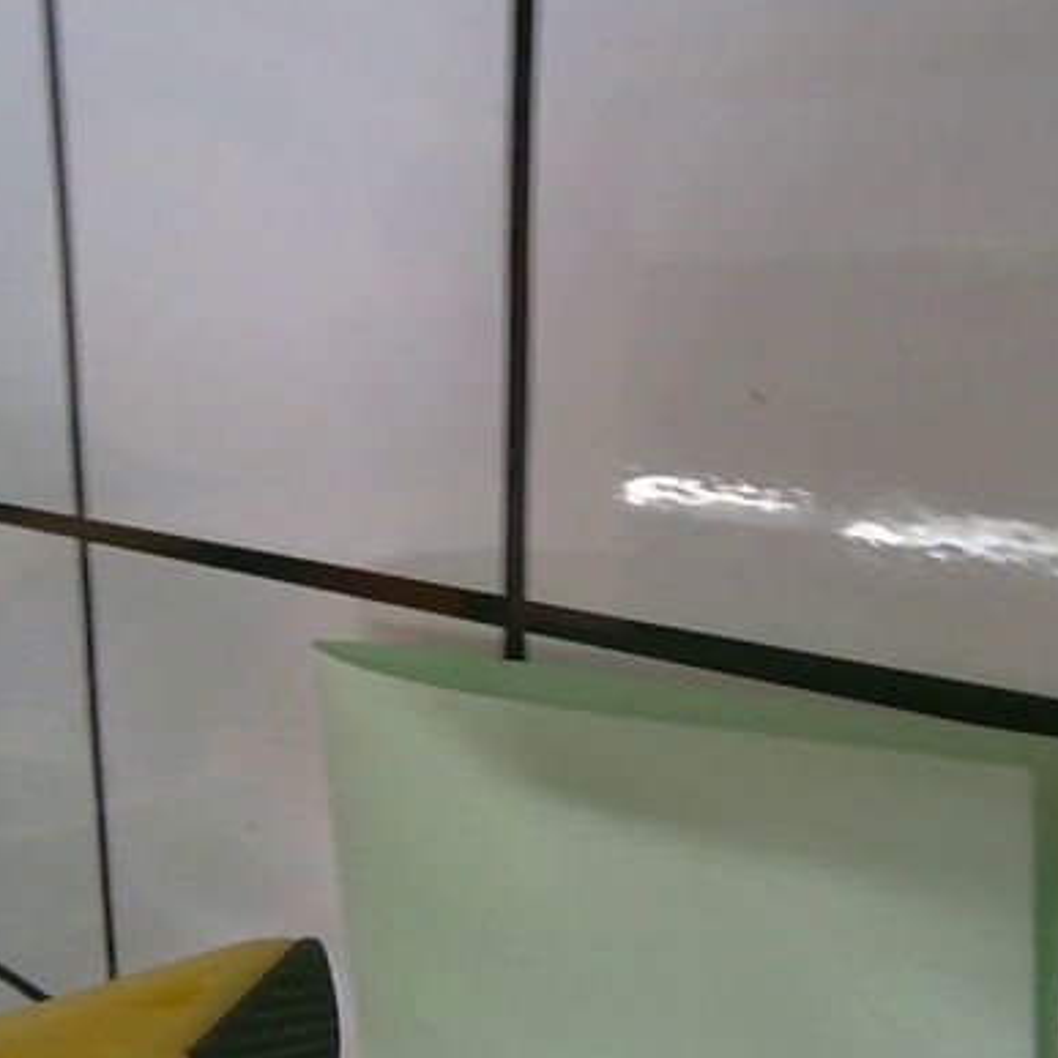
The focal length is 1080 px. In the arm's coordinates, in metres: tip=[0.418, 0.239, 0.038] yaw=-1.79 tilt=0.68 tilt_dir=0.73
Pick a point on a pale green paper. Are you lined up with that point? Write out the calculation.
Pale green paper: pixel (712, 960)
Where the gripper would land if it went straight down: (828, 899)
Gap right in the image ≈ -0.015 m
Gap up in the image ≈ -0.011 m
Image right, in the arm's axes = (cos(yaw), sin(yaw)) = (cos(-1.79), sin(-1.79)) = (-0.217, -0.976)
Image up, in the arm's axes = (-sin(yaw), cos(yaw)) = (0.976, -0.217)
Move = gap right × image right + gap up × image up = -0.015 × (-0.217, -0.976) + (-0.011) × (0.976, -0.217) = (-0.007, 0.017) m
New position = tip + move = (0.418, 0.239) + (-0.007, 0.017) = (0.411, 0.256) m
Length of the move = √((-0.007)² + 0.017²) = 0.018 m
Lined up (within 0.02 m)? 0.018 < 0.02, so yes
